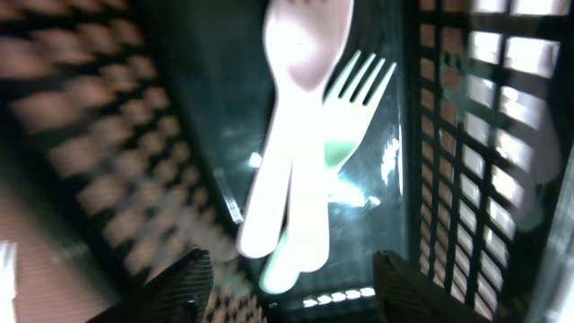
fingertips to the white handle at x=260, y=229 along approach axis: 6.3 centimeters
fingertips to the white spoon at x=308, y=23 along approach axis: 5.7 centimeters
pre-approach fingertip alignment for the white spoon at x=308, y=23: 0.8 centimeters right, then 7.1 centimeters up
the white handle at x=260, y=229 L/R of the fingertips: left
